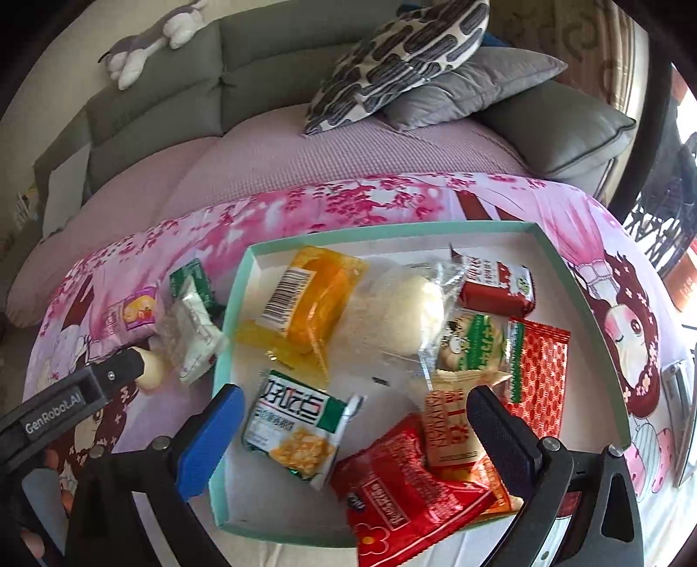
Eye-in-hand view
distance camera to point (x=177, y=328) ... 7.1in
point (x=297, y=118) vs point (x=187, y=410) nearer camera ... point (x=187, y=410)
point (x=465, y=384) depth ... 5.4in
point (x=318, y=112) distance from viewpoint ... 15.5in
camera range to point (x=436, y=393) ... 5.5in
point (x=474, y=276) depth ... 7.5in
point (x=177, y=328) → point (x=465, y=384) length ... 8.2in
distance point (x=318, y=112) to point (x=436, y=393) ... 19.4in
